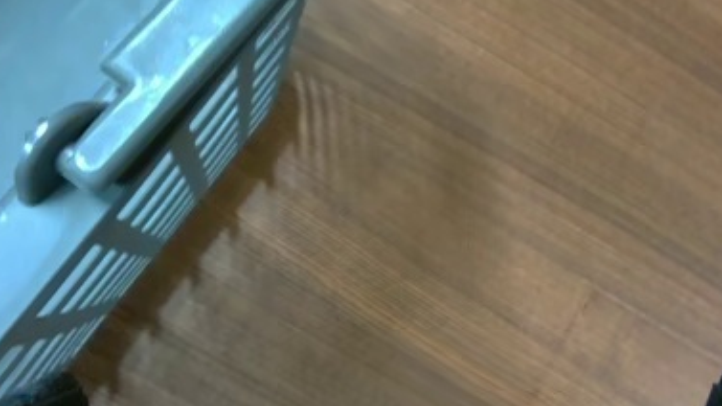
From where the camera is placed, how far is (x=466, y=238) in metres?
0.41

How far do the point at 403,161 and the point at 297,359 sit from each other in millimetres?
141

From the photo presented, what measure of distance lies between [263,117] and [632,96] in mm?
266

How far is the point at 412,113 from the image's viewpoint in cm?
41.8

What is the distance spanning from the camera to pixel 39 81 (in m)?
0.36

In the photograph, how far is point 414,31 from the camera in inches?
16.91

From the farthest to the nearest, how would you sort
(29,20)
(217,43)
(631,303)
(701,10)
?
(701,10), (631,303), (29,20), (217,43)

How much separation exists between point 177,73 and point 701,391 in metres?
0.42

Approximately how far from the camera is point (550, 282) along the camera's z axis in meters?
0.41

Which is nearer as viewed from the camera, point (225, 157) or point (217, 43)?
point (217, 43)

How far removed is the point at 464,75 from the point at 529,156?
0.236ft

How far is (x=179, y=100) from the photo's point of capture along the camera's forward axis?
115 mm

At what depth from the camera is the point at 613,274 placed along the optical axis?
415 millimetres

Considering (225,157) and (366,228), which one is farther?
(366,228)

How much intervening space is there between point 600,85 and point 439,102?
123 millimetres

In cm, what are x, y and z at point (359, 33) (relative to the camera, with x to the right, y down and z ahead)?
(-0.1, -11.6, 42.4)

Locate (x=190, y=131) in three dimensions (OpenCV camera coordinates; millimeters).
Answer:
(-58, -25, 217)

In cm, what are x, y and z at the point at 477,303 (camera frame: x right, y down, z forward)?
(7.6, 6.5, 40.1)

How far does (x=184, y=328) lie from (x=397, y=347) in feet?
0.42

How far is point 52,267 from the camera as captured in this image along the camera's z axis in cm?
12.1

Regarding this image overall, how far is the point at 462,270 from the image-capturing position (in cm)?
40.3

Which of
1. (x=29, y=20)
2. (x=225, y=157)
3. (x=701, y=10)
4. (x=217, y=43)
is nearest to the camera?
(x=217, y=43)

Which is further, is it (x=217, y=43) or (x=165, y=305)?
(x=165, y=305)
